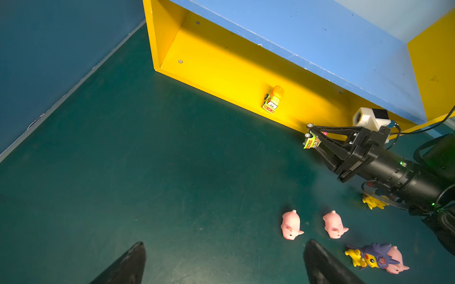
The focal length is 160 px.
Which vertical direction in the frame moves the gripper away from the small yellow toy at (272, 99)?
Answer:
Down.
Please indicate whether the pig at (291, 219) is to the left or right of the robot's gripper in the image.
Answer:
Right.
Along the camera's axes, how far is it from the small yellow toy at (272, 99) to the pig at (291, 219) in each of left/right, up/down and forward/back?
Answer:
2.0 cm right / 21.6 cm down / 4.5 cm back.
